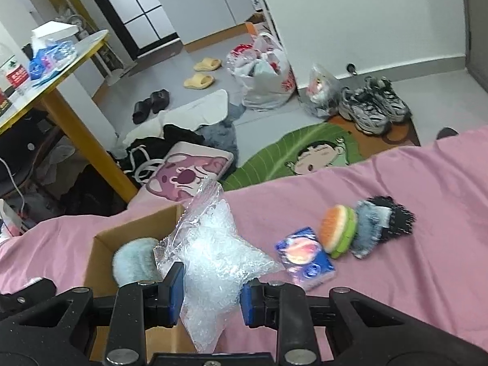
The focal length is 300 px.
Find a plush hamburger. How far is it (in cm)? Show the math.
Position in the image: (337, 232)
Endpoints: (327, 253), (348, 206)
Size in pixels = sqrt((348 - 327)^2 + (253 - 206)^2) = 51 px
True size: about 5.6 cm
Depth = focal length * true size / size in pixels = 300 * 5.6 / 51 = 32.9 cm
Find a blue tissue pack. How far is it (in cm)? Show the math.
Position in the image: (304, 257)
Endpoints: (286, 270), (323, 249)
Size in pixels = sqrt((323 - 286)^2 + (270 - 249)^2) = 43 px
True size: about 4.8 cm
Depth = focal length * true size / size in pixels = 300 * 4.8 / 43 = 33.5 cm
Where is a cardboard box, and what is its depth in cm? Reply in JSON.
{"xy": [159, 224], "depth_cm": 38.1}
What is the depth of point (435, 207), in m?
0.292
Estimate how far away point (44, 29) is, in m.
0.602
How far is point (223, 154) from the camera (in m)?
1.141
